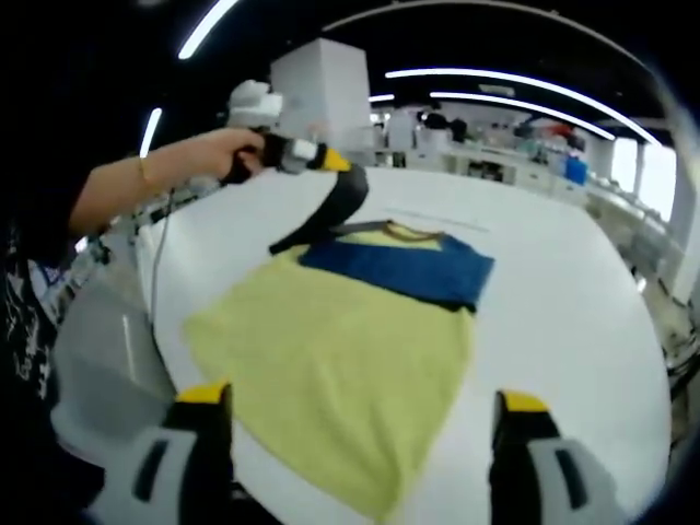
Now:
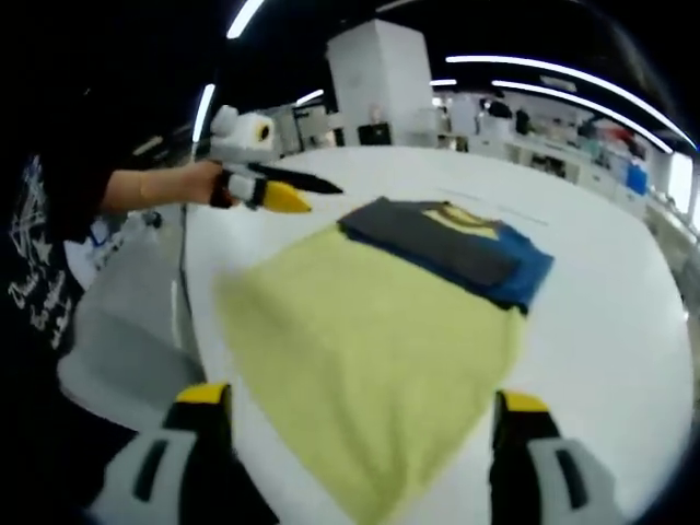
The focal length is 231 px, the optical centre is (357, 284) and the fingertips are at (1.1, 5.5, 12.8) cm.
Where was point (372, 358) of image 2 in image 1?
[342, 369]
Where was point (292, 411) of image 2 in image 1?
[278, 425]
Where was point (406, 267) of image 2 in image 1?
[358, 285]
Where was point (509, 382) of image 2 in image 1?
[470, 376]
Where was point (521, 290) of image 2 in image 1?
[467, 292]
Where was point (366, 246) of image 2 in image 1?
[318, 270]
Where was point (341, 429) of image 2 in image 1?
[329, 433]
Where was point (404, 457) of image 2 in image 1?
[393, 449]
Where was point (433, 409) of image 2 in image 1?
[408, 407]
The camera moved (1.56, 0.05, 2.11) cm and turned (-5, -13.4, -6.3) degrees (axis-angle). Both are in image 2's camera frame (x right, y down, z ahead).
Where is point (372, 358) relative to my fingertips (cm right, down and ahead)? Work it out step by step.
Same point in image 1: (342, 369)
Lens distortion: too large to triangulate
Depth by eye ≈ 20.3 cm
Right of the camera ≈ 1.3 cm
Down from the camera ≈ 6.7 cm
Offset = (right, down, depth) - fingertips = (1.3, 6.7, 20.3) - (1.1, 5.5, 12.8) = (0.2, 1.2, 7.5) cm
Between the fingers? no
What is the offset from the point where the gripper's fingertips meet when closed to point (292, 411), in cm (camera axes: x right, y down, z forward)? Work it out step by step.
Same point in image 1: (278, 425)
Lens distortion: too large to triangulate
Depth by eye ≈ 17.1 cm
Right of the camera ≈ -5.6 cm
Down from the camera ≈ 10.9 cm
Offset = (right, down, depth) - fingertips = (-5.6, 10.9, 17.1) - (1.1, 5.5, 12.8) = (-6.7, 5.4, 4.3) cm
Between the fingers? no
